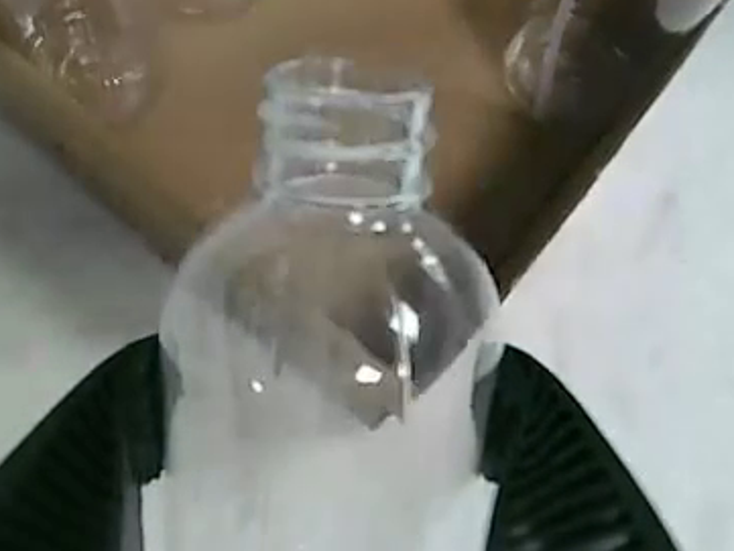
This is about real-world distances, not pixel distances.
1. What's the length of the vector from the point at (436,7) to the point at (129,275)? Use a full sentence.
The segment joining the point at (436,7) and the point at (129,275) has a length of 5.1 in.
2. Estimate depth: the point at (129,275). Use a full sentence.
The range from the camera to the point at (129,275) is 10.1 in.
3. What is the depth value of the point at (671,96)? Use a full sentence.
Measured from the camera, the point at (671,96) is 11.7 in away.
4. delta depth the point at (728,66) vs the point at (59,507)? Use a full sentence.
Behind the point at (59,507), at a greater camera distance, sits the point at (728,66), by 8.0 in.
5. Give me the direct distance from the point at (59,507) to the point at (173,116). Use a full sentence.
distance from the point at (59,507) to the point at (173,116) is roughly 7.5 in
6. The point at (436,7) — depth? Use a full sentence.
The point at (436,7) appears at a camera distance of 11.6 in.
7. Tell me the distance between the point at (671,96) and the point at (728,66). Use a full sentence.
Going straight from the point at (671,96) to the point at (728,66) covers 0.9 in.
